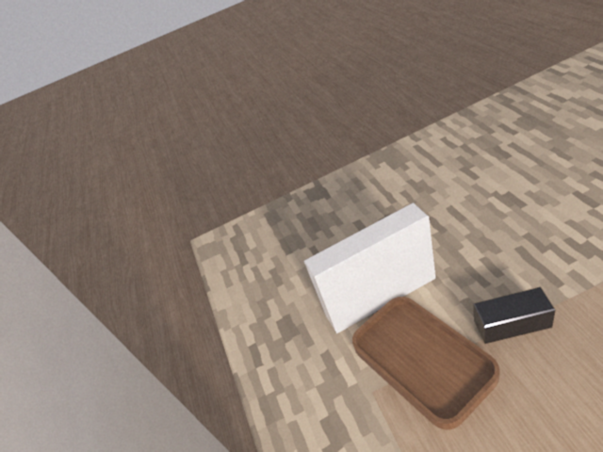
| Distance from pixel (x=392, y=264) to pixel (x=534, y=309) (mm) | 119 |
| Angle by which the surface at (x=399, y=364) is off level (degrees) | 0 |
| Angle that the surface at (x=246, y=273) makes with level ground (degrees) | 0 |
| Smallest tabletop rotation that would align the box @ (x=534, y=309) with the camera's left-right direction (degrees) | 7 |
